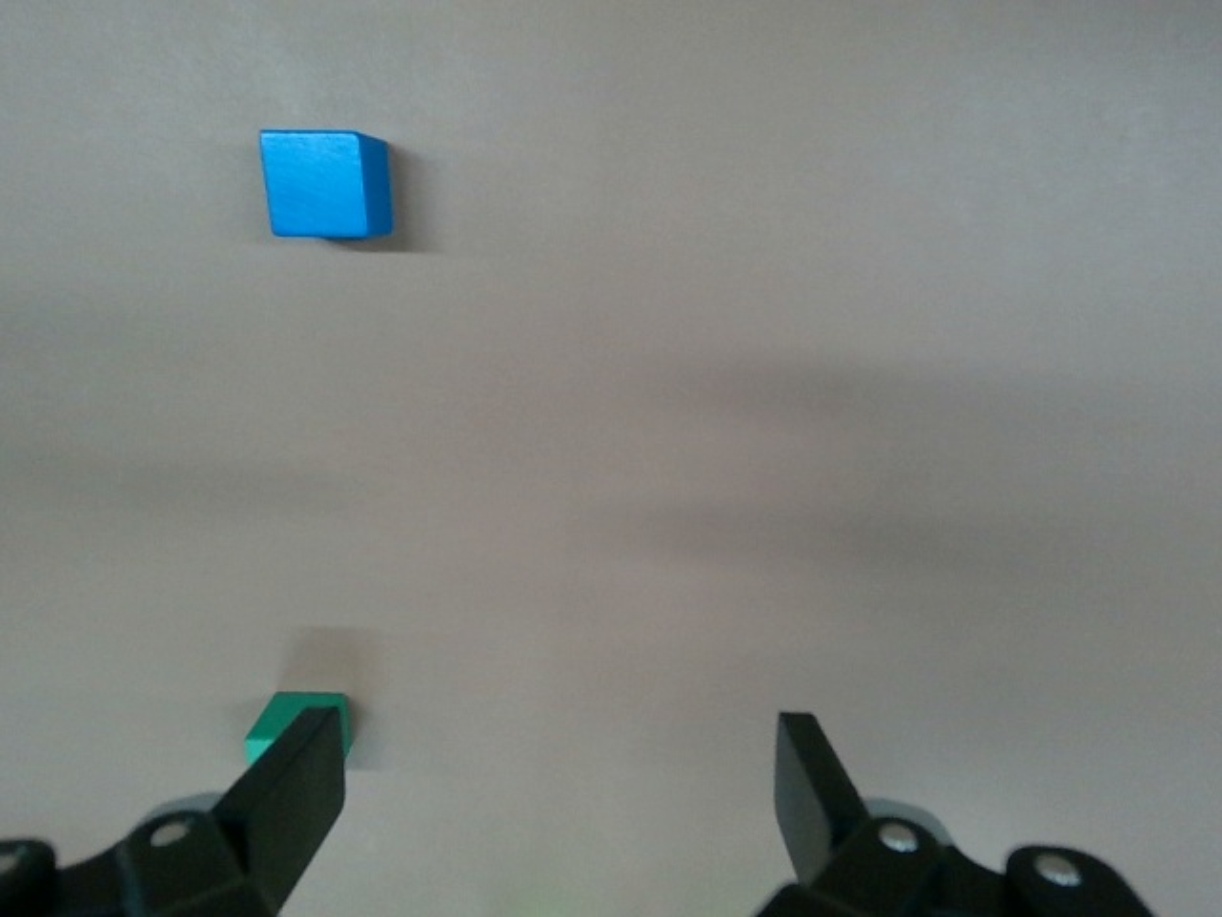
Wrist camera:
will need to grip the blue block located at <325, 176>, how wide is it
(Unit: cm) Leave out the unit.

6.0

